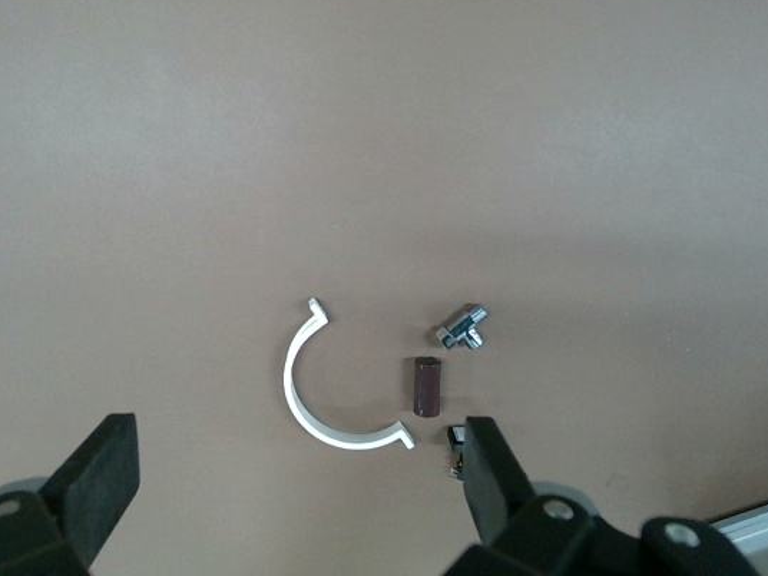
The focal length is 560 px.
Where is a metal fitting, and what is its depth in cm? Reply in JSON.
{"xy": [460, 331], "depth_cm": 60.7}
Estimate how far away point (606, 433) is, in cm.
64.2
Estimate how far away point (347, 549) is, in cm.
65.4
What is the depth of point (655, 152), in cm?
60.4
